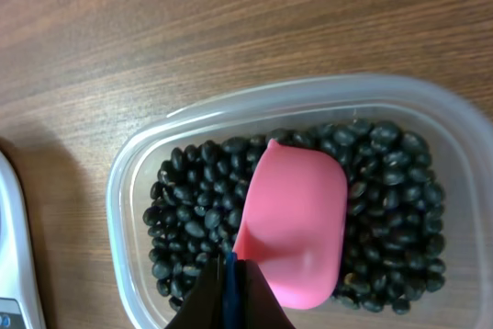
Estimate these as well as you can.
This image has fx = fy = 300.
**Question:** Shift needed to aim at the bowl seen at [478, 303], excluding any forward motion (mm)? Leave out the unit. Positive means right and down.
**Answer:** 128, 58

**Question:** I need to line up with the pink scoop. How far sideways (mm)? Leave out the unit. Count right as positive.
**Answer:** 25

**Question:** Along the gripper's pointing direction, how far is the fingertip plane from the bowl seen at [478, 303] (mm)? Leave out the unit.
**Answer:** 39

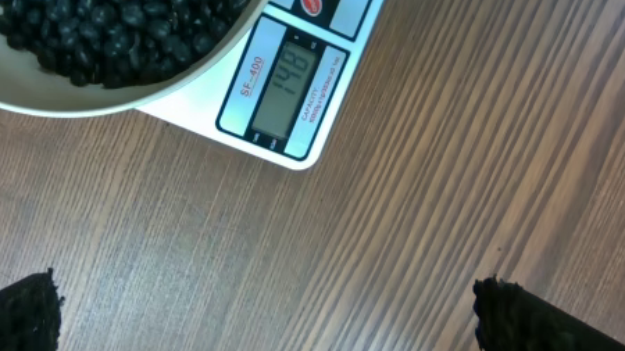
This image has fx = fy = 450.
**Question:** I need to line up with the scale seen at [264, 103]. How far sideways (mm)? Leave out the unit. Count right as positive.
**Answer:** -7

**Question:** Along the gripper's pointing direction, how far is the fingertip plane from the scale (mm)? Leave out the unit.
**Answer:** 165

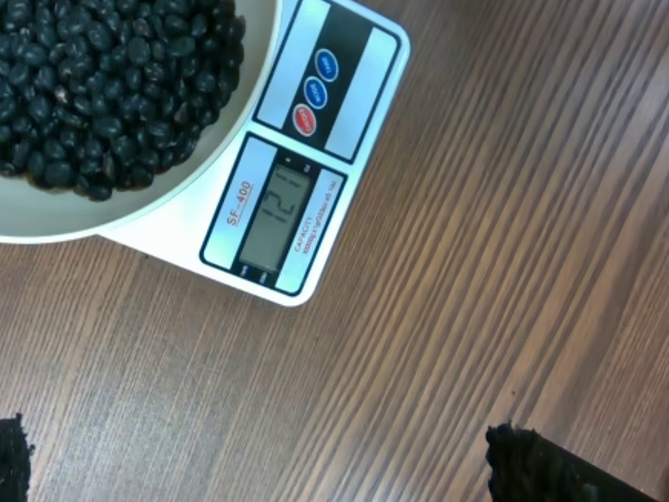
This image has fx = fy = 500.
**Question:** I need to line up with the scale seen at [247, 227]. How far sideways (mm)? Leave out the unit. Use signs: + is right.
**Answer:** -11

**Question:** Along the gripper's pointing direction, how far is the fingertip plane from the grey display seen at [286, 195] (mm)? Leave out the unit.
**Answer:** 173

